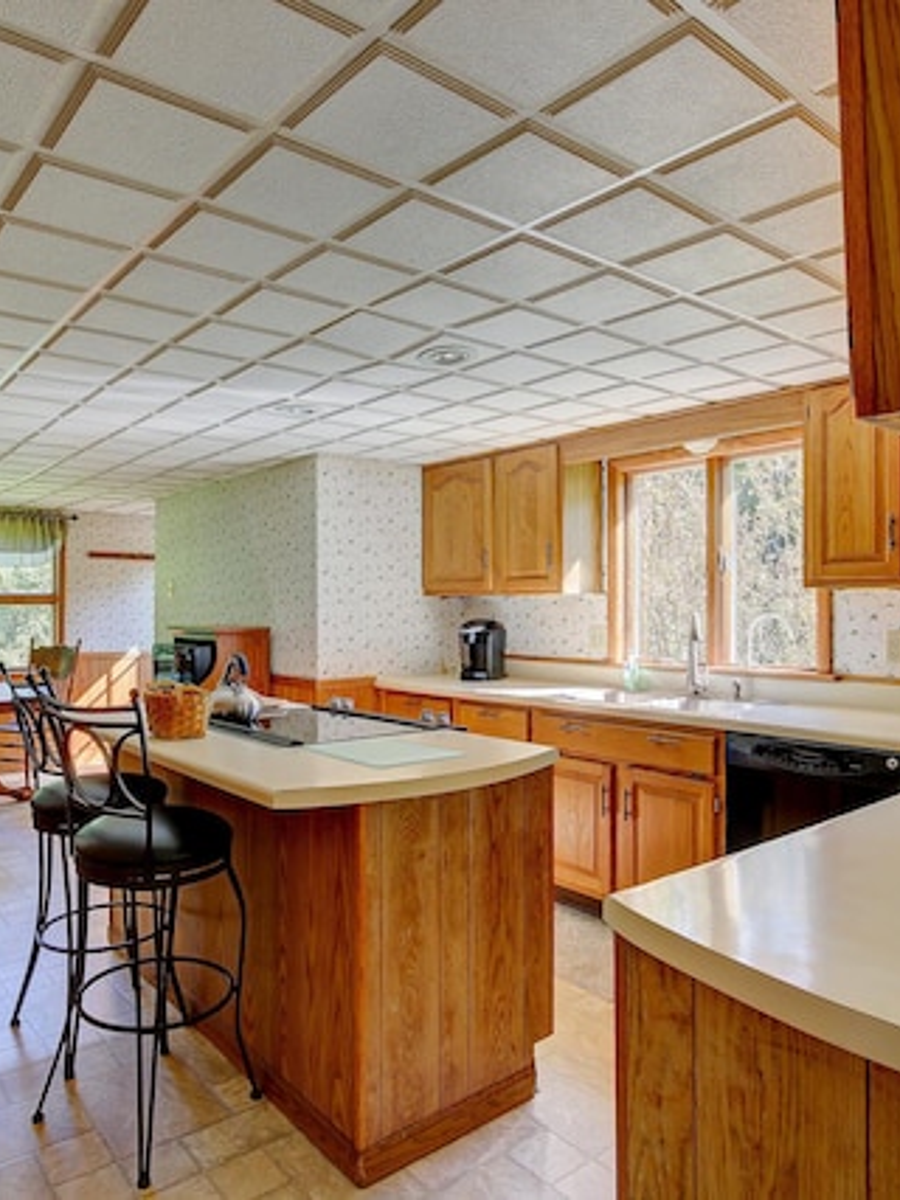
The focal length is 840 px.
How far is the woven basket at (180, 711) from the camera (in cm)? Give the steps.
Edge pixels: (145, 711), (209, 711)
Physical size ≈ 18.8 cm
Apparent size = 209 - 145 = 64 px
Distance = focal length * physical size / apparent size = 840 * 18.8 / 64 = 246.8 cm
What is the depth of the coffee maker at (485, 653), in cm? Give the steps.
Edge pixels: (482, 618), (482, 681)
Physical size ≈ 36.2 cm
Apparent size = 681 - 618 = 63 px
Distance = focal length * physical size / apparent size = 840 * 36.2 / 63 = 482.7 cm
